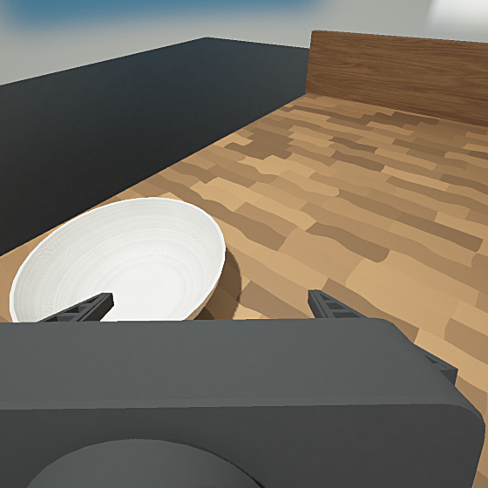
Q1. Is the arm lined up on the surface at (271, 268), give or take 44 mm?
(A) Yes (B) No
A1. B

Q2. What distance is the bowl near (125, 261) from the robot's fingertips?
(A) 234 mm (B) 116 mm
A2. A

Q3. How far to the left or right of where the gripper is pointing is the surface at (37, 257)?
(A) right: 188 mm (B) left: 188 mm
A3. B

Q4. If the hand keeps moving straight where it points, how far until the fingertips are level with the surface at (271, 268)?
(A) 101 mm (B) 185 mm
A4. B

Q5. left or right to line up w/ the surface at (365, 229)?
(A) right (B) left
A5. A

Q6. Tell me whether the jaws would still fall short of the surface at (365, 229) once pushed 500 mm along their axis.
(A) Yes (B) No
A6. B

